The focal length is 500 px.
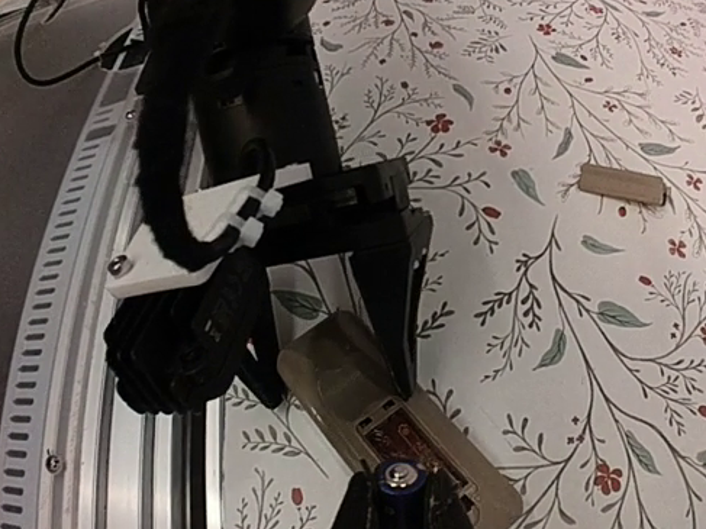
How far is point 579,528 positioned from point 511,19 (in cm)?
39.9

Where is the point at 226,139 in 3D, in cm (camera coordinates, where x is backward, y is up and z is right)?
(-18.2, 4.7, -4.9)

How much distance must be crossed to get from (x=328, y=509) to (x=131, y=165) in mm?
276

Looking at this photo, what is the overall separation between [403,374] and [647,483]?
0.13 meters

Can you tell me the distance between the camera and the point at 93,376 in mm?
259

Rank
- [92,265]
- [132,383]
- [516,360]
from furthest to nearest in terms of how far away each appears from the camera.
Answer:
[92,265]
[516,360]
[132,383]

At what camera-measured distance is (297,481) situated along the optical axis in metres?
0.22

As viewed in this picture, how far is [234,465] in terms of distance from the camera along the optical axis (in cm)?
22.7

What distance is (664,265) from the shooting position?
0.820 feet

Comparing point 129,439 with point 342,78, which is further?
point 342,78

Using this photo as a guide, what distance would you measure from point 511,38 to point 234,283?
357 mm

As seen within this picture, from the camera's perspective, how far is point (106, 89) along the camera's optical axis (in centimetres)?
40.6

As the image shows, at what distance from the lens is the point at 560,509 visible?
19.5 cm

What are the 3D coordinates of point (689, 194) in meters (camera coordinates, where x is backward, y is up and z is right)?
(-0.272, 0.044, 0.222)

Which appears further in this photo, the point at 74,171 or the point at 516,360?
the point at 74,171

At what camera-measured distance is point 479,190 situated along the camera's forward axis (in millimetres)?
294

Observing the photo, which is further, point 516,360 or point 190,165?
point 190,165

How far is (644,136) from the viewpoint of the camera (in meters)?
0.30

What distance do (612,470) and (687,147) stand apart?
0.24 m

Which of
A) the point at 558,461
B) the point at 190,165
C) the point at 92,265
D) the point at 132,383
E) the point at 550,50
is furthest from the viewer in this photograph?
the point at 550,50

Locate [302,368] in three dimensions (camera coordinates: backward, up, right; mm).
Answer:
(-226, -48, -24)

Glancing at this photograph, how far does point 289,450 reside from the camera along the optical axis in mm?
228

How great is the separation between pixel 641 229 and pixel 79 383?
1.140 feet
